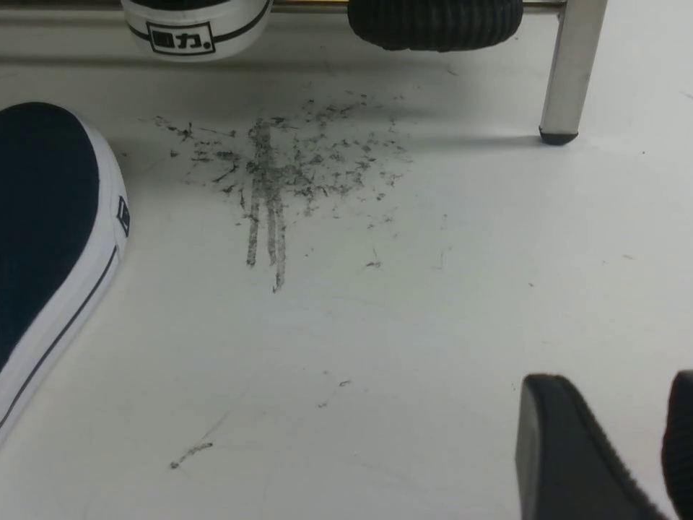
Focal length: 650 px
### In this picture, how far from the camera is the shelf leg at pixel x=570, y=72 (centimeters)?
36.1 centimeters.

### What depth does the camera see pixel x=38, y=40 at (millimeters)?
516 millimeters.

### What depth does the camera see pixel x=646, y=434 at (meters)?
0.245 meters.

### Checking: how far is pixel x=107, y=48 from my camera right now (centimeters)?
50.5 centimeters.

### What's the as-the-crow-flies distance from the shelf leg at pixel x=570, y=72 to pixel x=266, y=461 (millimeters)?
262 millimeters.

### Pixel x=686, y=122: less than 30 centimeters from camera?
No.

